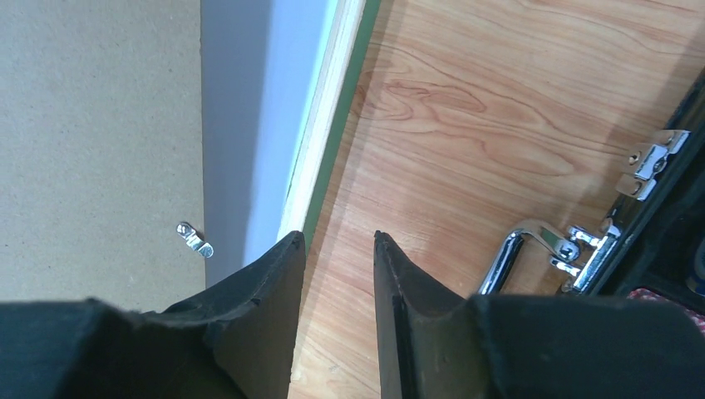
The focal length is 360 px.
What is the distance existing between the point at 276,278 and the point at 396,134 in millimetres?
128

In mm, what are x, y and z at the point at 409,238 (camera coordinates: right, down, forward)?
(35, 24, 207)

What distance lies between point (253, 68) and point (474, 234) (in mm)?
164

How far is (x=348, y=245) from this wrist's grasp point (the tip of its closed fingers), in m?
0.074

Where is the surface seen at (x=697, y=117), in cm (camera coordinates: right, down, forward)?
(12.5, -2.9, 12.7)

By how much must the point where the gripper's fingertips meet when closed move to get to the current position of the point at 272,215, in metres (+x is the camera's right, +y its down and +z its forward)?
(-0.042, -0.006, 0.076)

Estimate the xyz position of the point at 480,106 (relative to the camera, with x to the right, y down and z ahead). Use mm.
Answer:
(67, -47, 183)

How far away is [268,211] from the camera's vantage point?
22.3cm

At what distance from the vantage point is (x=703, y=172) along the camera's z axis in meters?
0.124

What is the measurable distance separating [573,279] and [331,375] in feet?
0.546

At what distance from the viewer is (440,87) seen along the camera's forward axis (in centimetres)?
18.8

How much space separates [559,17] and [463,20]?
0.141 feet

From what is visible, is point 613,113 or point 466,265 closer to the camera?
point 613,113

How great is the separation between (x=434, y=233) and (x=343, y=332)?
0.300ft

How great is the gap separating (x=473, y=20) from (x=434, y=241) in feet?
0.384

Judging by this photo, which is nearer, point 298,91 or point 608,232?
point 608,232

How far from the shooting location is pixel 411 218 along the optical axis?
205 mm

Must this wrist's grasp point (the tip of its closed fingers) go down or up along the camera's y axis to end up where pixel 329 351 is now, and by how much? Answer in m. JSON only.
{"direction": "down", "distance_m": 0.086}

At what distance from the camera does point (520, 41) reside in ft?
0.561

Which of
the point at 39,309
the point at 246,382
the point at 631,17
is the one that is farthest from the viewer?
the point at 631,17

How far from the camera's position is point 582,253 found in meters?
0.149

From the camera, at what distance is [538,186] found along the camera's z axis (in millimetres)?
179

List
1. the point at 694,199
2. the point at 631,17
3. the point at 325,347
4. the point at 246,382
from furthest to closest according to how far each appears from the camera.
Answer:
the point at 325,347 → the point at 631,17 → the point at 694,199 → the point at 246,382

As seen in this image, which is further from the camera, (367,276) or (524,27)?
(367,276)

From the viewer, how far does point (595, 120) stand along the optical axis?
165mm

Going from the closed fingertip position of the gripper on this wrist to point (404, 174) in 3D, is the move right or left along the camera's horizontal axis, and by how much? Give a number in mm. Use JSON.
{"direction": "right", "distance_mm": 37}

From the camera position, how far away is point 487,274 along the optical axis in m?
0.190
